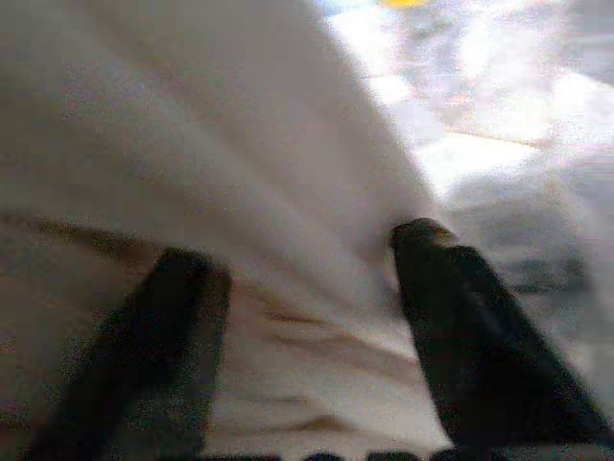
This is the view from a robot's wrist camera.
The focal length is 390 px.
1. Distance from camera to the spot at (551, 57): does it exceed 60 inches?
nope
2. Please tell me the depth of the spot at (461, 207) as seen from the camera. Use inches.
27.6 inches
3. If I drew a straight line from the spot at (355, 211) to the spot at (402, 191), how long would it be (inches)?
0.6 inches
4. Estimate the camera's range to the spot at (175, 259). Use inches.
2.9 inches
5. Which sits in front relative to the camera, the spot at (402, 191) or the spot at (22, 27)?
the spot at (22, 27)
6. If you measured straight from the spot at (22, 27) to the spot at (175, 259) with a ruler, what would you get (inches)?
1.7 inches
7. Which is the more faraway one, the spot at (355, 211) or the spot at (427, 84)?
the spot at (427, 84)
